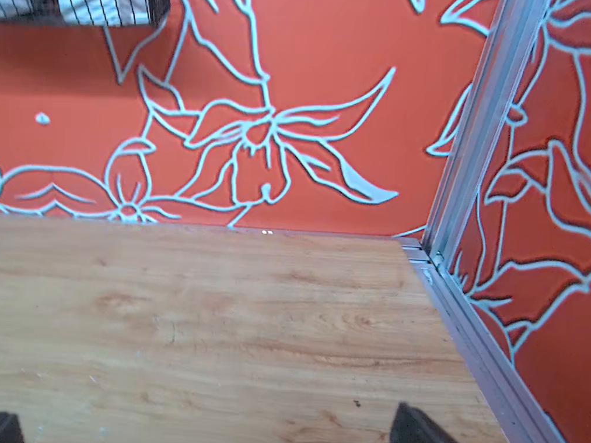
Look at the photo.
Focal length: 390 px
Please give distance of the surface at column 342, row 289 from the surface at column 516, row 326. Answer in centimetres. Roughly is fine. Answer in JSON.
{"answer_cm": 18}
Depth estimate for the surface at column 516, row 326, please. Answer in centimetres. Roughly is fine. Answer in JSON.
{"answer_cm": 50}
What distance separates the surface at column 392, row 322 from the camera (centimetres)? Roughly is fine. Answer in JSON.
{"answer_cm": 46}
